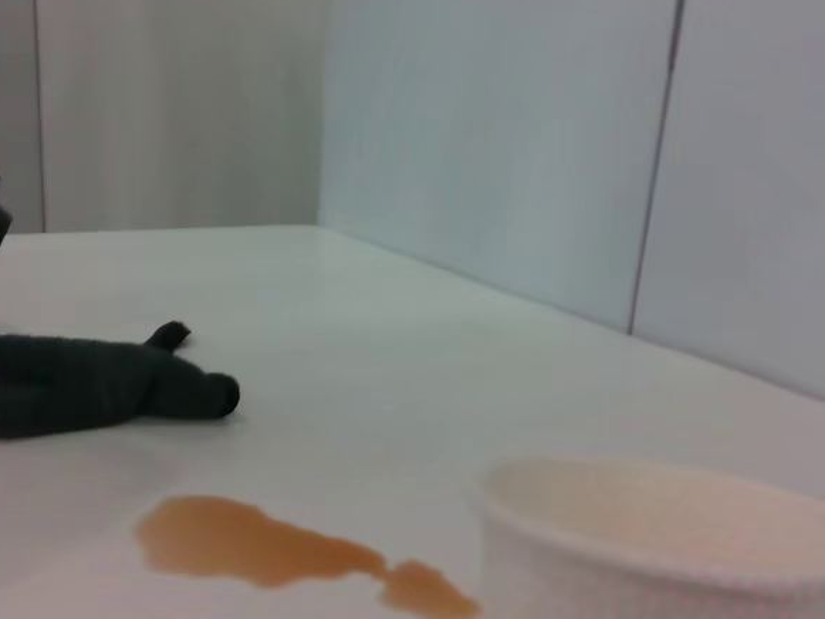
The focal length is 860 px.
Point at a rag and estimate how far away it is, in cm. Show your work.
Location: (74, 382)
Edges: (76, 339), (79, 431)
Size in pixels = √((79 - 76)² + (431 - 339)²) = 92 px
Actual size ≈ 4.2 cm
Distance = focal length · actual size / size in pixels = 860 · 4.2 / 92 = 39.3 cm
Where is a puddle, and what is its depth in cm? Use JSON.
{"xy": [273, 550], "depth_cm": 29.8}
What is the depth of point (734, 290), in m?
0.541
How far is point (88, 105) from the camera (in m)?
1.589
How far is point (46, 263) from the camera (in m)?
0.636
